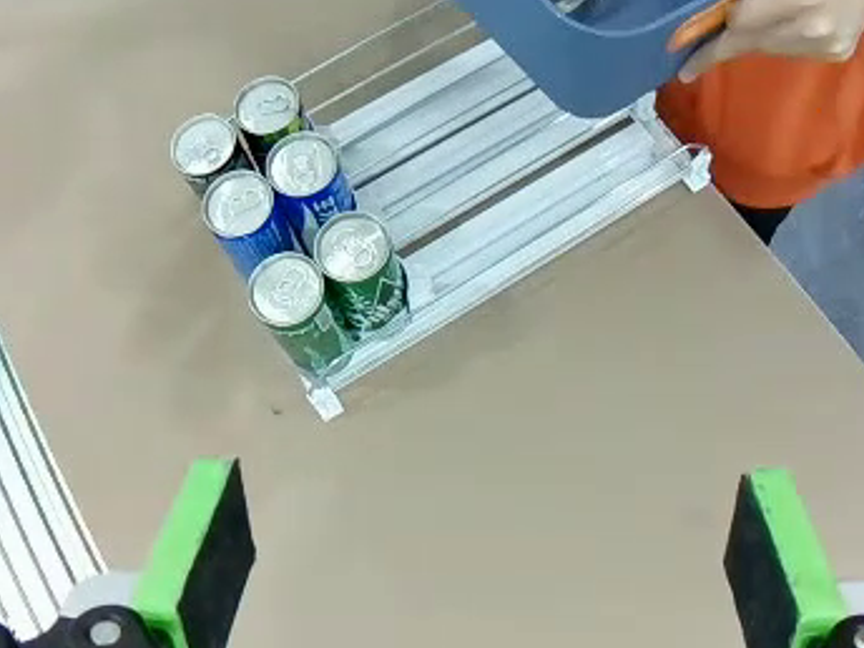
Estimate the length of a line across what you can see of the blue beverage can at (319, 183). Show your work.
Actual size ≈ 4.7 cm
Endpoints: (279, 200), (342, 174)
Size in pixels = √((342 - 279)² + (200 - 174)²) = 68 px
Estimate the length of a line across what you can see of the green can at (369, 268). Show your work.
Actual size ≈ 4.9 cm
Endpoints: (330, 287), (397, 256)
Size in pixels = √((397 - 330)² + (287 - 256)²) = 74 px
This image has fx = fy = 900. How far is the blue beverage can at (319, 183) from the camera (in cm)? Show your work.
Depth = focal length × actual size / size in pixels = 900 × 4.7 / 68 = 62.2 cm
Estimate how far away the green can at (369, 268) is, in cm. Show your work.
Depth = focal length × actual size / size in pixels = 900 × 4.9 / 74 = 59.6 cm
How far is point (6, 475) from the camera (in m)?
0.810
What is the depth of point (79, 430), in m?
0.696
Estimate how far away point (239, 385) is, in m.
0.708
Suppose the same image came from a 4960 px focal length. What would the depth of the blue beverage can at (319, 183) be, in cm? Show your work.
Depth = focal length × actual size / size in pixels = 4960 × 4.7 / 68 = 342.8 cm
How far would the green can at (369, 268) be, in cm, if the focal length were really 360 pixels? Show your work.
Depth = focal length × actual size / size in pixels = 360 × 4.9 / 74 = 23.8 cm
